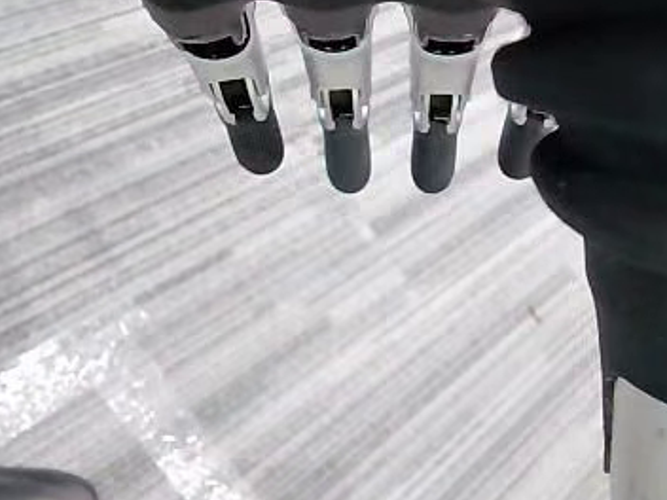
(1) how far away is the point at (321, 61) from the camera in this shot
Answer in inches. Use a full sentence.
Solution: The point at (321, 61) is at a depth of 6.1in.
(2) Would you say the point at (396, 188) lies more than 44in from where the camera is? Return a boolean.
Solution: False
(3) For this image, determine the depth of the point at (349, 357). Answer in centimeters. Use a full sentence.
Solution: The distance between the lens and the point at (349, 357) is 62.4cm.
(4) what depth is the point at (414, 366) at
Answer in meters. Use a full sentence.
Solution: The z-distance from the camera to the point at (414, 366) is 0.645m.
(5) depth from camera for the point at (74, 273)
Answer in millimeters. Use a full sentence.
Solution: Relative to the camera, the point at (74, 273) sits at a depth of 568mm.
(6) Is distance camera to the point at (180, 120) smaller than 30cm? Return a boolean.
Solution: False
